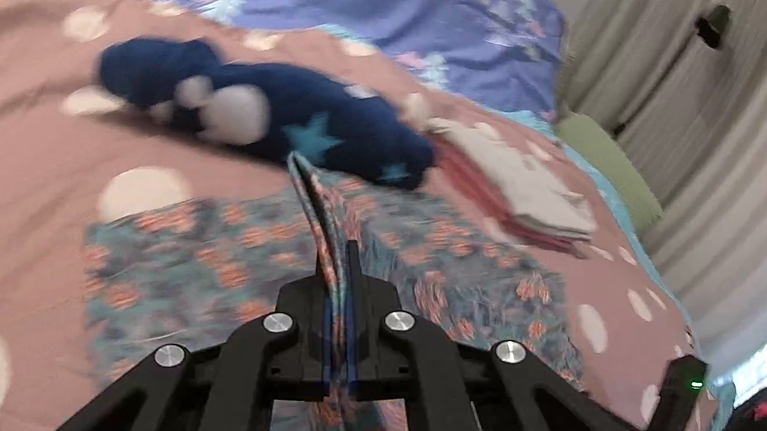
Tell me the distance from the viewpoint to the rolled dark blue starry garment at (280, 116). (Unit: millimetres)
334 millimetres
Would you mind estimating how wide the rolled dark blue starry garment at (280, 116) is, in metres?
0.099 metres
